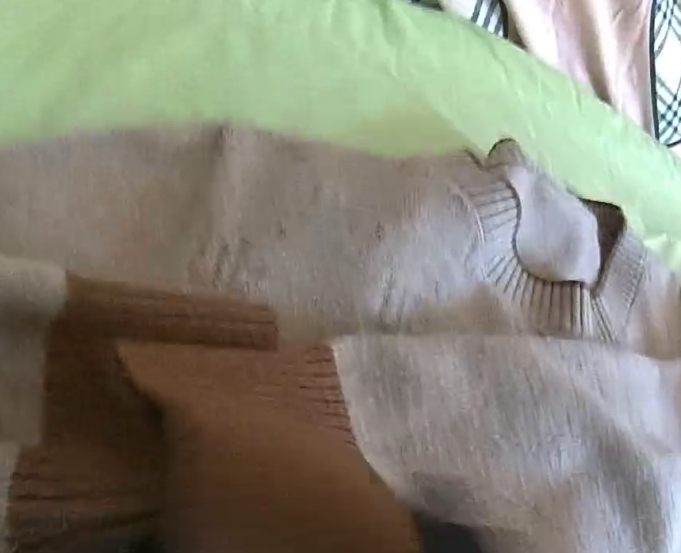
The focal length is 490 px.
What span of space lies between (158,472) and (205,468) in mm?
11

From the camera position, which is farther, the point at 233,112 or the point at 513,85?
the point at 513,85

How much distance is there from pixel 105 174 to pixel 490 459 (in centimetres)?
16.1

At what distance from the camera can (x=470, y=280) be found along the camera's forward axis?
0.180 metres

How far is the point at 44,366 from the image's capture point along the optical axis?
0.307 feet

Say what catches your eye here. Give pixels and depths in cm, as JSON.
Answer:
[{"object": "lime-green sheet", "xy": [55, 40], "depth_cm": 19.3}, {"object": "sweater", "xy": [253, 206], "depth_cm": 15.8}]

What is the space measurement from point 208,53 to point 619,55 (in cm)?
34.8

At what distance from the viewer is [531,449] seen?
0.484 ft

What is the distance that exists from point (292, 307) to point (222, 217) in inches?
1.49

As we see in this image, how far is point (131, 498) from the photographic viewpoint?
0.285 ft

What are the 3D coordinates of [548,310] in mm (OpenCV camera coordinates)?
(90, 12, 197)

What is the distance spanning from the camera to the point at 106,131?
16.9 centimetres

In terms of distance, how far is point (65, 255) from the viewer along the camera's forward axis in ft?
0.440

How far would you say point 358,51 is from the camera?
0.281 meters

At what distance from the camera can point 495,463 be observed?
139 mm

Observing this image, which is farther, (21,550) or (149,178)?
(149,178)

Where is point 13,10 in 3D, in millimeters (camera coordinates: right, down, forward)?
(-177, -160, 198)

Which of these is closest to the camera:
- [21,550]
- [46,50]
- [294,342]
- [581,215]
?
[21,550]
